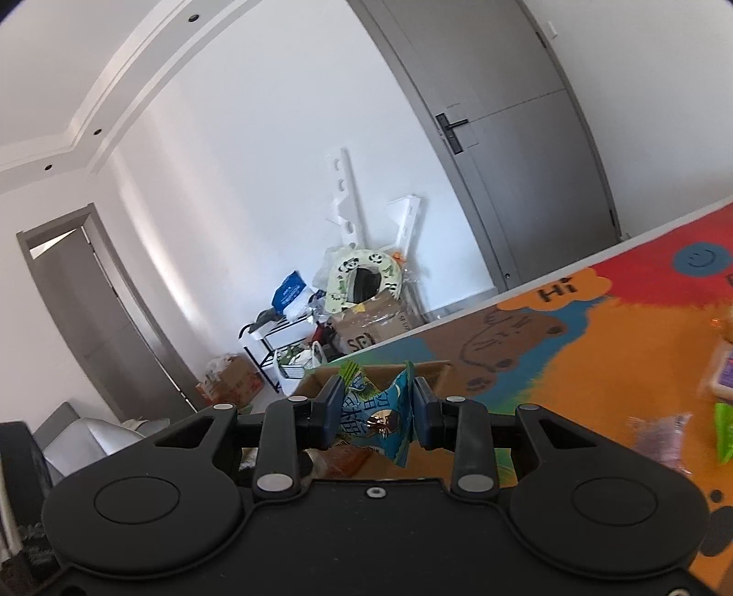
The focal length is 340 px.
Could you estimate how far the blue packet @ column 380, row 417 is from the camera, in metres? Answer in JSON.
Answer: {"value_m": 0.121}
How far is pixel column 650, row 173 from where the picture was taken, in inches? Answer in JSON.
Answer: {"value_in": 40.3}
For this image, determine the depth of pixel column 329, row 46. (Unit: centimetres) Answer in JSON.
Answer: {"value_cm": 147.6}
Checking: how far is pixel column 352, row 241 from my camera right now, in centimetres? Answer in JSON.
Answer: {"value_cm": 181.7}
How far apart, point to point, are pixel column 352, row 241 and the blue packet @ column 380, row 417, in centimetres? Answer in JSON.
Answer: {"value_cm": 174.0}
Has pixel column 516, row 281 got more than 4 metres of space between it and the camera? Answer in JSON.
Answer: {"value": false}
